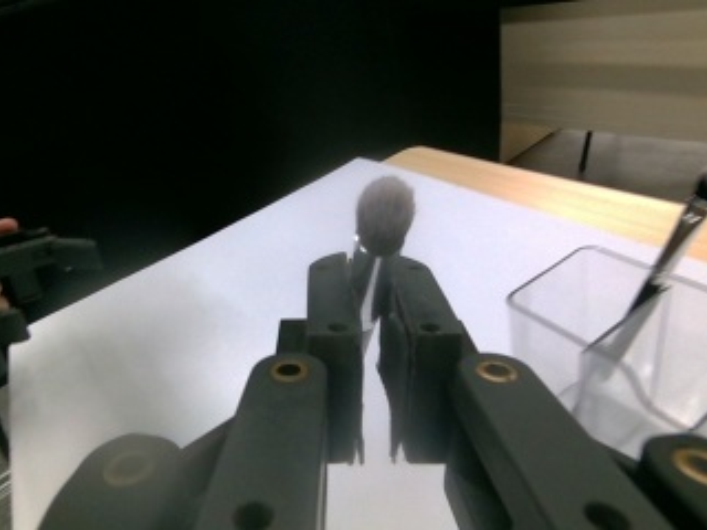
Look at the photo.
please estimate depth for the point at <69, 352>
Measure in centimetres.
45.7 cm
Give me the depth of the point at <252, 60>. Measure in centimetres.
99.4 cm
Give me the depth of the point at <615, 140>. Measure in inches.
77.2 in
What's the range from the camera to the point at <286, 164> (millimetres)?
1112 mm
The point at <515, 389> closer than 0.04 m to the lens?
No
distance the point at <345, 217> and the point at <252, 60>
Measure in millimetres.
611 mm
